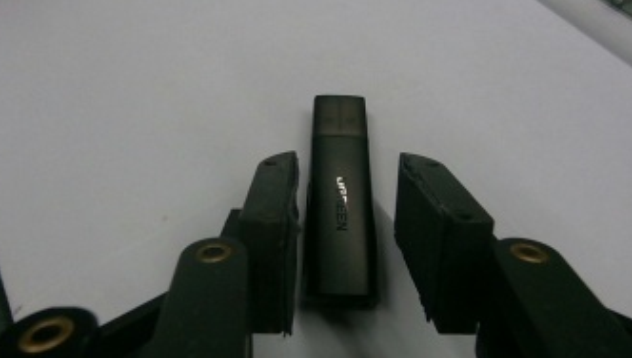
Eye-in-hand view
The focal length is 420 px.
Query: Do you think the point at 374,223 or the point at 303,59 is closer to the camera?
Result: The point at 374,223
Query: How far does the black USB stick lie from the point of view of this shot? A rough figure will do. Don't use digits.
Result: Nine centimetres
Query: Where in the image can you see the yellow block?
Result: No yellow block in view
